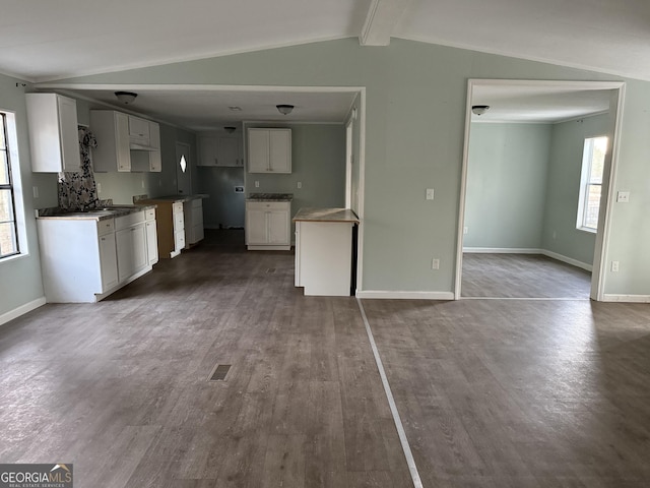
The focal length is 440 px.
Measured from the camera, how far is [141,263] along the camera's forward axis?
564cm

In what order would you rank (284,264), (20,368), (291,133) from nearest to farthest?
(20,368) → (284,264) → (291,133)

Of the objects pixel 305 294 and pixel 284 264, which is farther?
pixel 284 264

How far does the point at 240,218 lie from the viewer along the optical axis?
1078 centimetres

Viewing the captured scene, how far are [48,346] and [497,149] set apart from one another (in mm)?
7012

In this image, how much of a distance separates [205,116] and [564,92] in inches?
205

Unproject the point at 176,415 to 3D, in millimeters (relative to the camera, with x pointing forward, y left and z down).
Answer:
(2445, 833, 959)

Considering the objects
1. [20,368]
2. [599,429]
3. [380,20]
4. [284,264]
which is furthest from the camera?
[284,264]

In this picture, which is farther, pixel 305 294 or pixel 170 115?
pixel 170 115

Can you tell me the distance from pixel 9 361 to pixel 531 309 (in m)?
4.59

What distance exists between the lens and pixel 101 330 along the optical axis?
377cm

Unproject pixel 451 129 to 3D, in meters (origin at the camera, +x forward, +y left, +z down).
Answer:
(4.53, -1.31, -1.19)

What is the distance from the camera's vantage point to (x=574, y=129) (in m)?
6.88

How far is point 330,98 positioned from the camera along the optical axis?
17.1 ft

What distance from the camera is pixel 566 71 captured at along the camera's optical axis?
440cm

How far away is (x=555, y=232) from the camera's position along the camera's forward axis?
7410 mm

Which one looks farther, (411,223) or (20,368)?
(411,223)

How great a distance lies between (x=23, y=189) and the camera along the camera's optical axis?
13.7ft

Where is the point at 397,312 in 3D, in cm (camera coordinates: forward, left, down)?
(434, -72, 68)

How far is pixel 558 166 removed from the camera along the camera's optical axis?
24.0 ft

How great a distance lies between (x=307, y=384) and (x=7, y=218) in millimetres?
3349

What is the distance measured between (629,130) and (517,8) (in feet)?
7.37

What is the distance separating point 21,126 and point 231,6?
2.47 metres
